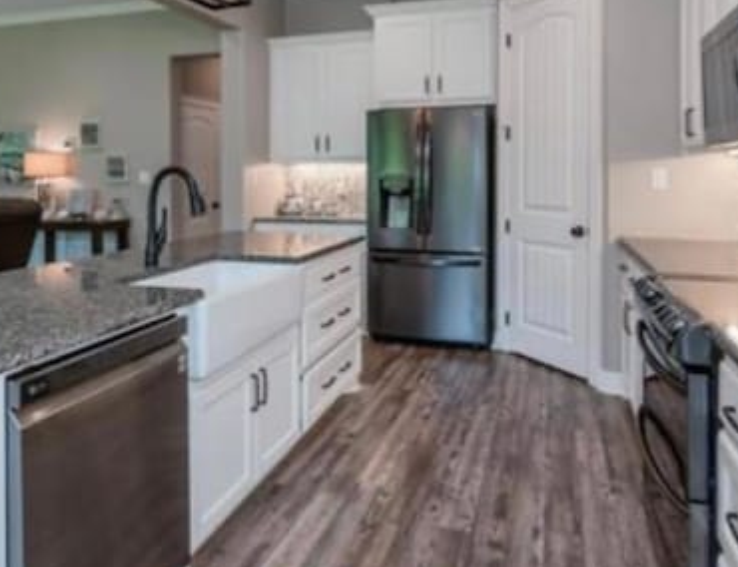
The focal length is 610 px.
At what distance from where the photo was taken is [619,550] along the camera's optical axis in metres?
2.02

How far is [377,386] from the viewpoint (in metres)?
3.69

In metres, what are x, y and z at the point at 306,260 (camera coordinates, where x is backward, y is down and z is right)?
(-2.74, -0.11, -0.26)

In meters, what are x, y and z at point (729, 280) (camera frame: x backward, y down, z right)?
(-1.95, -0.01, 1.24)

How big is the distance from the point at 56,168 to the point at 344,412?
14.7 feet

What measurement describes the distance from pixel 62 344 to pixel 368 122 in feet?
11.3

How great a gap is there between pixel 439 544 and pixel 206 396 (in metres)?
0.92

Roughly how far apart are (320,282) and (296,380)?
1.58ft

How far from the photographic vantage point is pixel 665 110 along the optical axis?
3151 mm

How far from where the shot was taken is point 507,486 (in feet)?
8.12

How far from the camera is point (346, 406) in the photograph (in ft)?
11.1

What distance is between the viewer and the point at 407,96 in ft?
14.7

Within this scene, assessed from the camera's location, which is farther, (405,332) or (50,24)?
(50,24)

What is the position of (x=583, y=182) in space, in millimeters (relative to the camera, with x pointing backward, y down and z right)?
(-3420, -597, 1275)

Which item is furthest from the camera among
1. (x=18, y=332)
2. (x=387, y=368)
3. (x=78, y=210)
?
(x=78, y=210)

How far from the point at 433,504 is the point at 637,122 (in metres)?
2.29

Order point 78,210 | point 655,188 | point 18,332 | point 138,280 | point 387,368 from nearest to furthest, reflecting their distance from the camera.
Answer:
point 18,332, point 138,280, point 655,188, point 387,368, point 78,210

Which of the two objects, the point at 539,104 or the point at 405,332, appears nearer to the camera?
the point at 539,104

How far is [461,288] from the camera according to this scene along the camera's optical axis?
4.32 m

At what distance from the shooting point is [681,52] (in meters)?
3.00

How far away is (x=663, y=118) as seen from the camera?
3161mm

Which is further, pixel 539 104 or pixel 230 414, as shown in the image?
pixel 539 104

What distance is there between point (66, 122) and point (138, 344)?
224 inches
